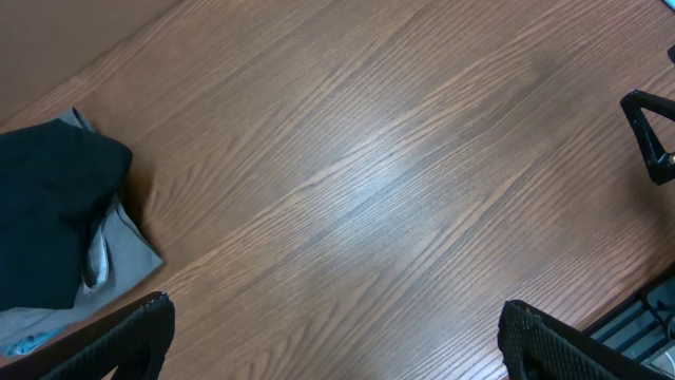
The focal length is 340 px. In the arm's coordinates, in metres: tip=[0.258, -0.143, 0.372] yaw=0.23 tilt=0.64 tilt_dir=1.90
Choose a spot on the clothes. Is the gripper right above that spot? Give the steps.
Clothes: pixel (47, 211)
Where the gripper would land: (357, 266)
Error right in the picture: about -0.337 m
Error up in the picture: about 0.059 m
Picture right, in the arm's axes = (cos(yaw), sin(yaw)) = (cos(0.23), sin(0.23)) = (0.974, 0.228)
Picture up, in the arm's axes = (-sin(yaw), cos(yaw)) = (-0.228, 0.974)
Move = error right * picture right + error up * picture up = -0.337 * (0.974, 0.228) + 0.059 * (-0.228, 0.974) = (-0.342, -0.019) m
Goal = tip + move = (0.258, -0.143) + (-0.342, -0.019) = (-0.084, -0.162) m
Length of the move = sqrt((-0.342)^2 + (-0.019)^2) = 0.343 m
Lined up (within 0.02 m)? 0.343 >= 0.02, so no
